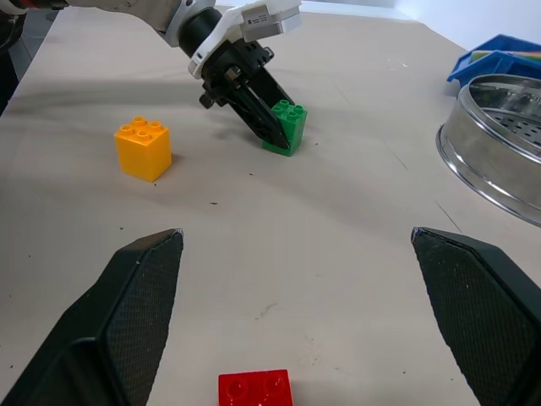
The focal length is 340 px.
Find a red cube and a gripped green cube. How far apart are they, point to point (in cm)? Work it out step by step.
Red cube: pixel (255, 388), depth ≈ 14.1 cm
Gripped green cube: pixel (288, 126), depth ≈ 31.0 cm
Difference across the image ≈ 15.2 cm
Depth difference = 31.0 - 14.1 = 16.9 cm
Straight-line distance = √(difference across the image² + depth difference²) = √(15.2² + 16.9²) = 22.7 cm
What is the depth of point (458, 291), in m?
0.079
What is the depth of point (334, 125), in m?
0.379
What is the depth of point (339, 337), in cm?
19.4
